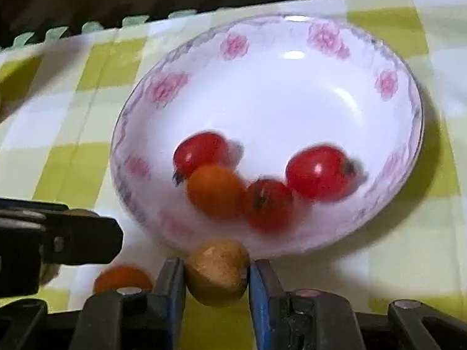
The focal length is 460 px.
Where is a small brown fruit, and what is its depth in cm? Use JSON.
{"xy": [216, 271], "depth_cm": 13.5}
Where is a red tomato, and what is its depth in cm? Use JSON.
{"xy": [320, 173], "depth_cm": 22.9}
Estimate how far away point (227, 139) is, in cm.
29.1
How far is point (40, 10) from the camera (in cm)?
43.1
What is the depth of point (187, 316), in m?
0.235
